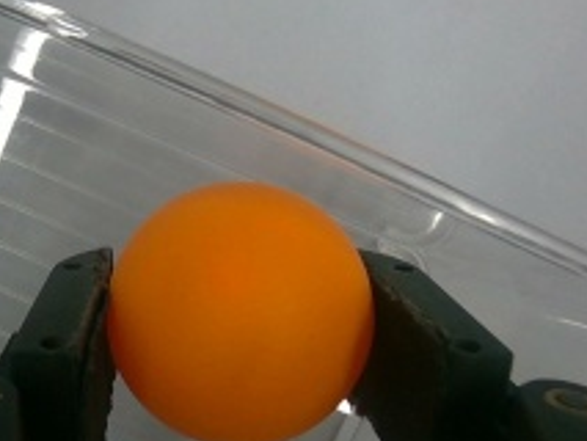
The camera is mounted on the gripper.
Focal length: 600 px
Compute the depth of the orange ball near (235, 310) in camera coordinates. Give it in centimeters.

7.0 centimeters

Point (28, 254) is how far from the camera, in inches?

5.7 inches

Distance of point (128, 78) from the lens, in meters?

0.148 meters

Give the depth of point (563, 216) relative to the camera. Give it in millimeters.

163 millimeters

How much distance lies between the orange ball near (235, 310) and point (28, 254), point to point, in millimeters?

98 millimeters

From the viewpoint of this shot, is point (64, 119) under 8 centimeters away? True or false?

False

